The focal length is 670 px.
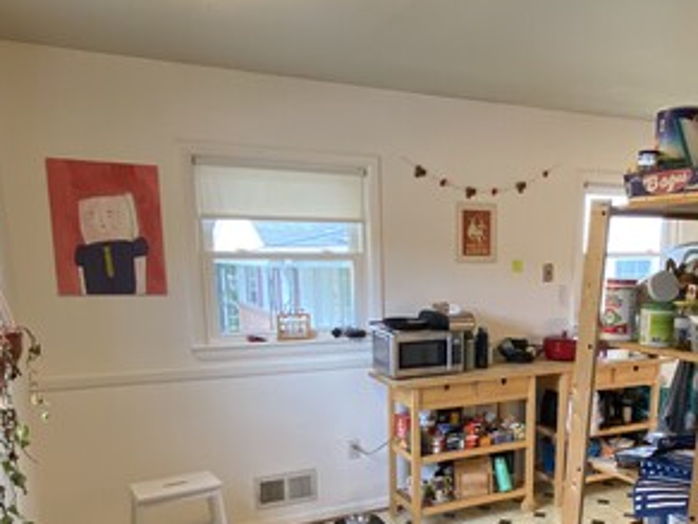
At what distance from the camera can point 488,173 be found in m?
4.13

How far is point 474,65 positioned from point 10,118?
2.04 m

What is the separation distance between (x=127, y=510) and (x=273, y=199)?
1.75m

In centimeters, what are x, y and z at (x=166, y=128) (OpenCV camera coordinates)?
(-81, -58, 354)

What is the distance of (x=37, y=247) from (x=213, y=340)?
2.81 feet

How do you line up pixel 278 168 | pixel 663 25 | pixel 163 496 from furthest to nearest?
pixel 278 168 > pixel 163 496 > pixel 663 25

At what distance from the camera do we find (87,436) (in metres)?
3.40

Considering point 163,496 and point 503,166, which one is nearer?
point 163,496

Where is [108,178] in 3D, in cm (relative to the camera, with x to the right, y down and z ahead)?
(-105, -33, 346)

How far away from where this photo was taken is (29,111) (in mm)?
3377

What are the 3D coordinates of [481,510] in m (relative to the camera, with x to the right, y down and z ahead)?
(0.79, 1.49, 3.72)

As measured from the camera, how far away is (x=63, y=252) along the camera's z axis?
3394 mm

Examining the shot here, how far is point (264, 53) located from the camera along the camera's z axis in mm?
3296

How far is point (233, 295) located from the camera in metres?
3.70

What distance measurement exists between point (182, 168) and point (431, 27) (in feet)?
4.69

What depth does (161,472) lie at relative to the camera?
3.51 meters

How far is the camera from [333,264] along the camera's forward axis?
387 cm

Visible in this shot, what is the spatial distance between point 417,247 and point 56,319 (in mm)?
1852

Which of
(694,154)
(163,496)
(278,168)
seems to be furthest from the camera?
(278,168)

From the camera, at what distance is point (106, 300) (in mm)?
3445

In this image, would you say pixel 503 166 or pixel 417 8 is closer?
pixel 417 8

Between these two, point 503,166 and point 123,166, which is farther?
point 503,166

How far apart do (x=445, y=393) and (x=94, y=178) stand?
1947mm
